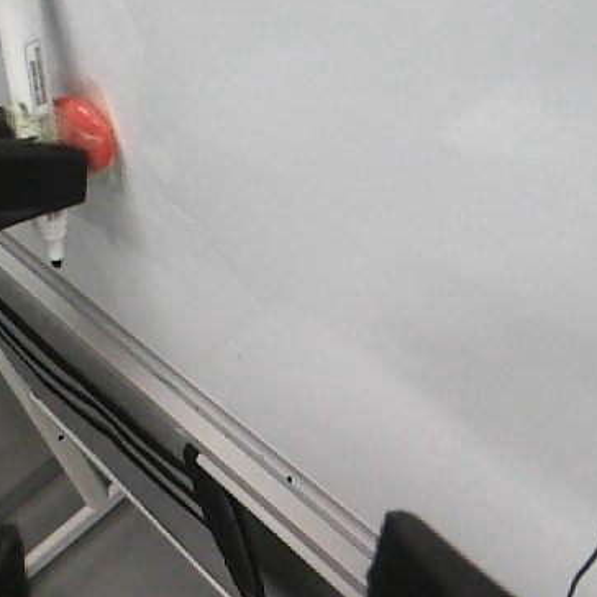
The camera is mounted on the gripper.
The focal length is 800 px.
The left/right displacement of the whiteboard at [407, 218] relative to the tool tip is 0.049 m to the right.
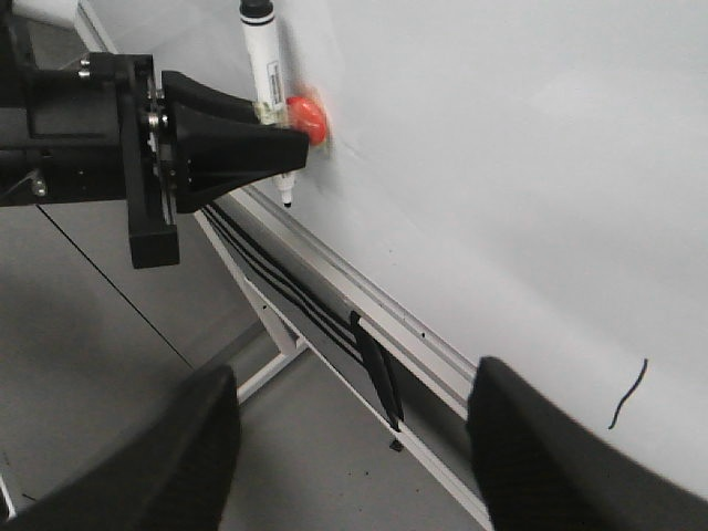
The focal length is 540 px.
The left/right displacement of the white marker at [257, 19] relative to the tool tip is 0.046 m to the left.
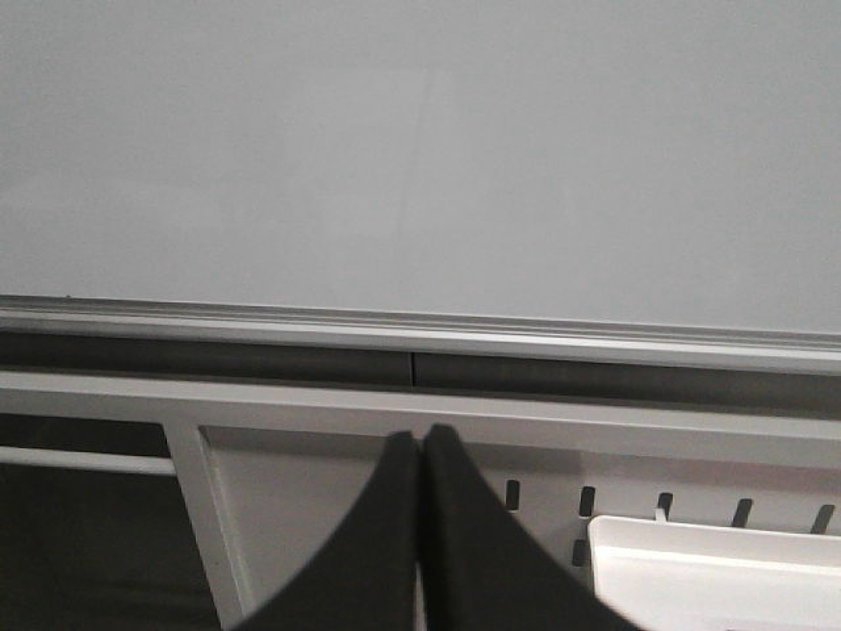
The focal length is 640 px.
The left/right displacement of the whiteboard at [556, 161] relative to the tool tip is 0.053 m to the right.
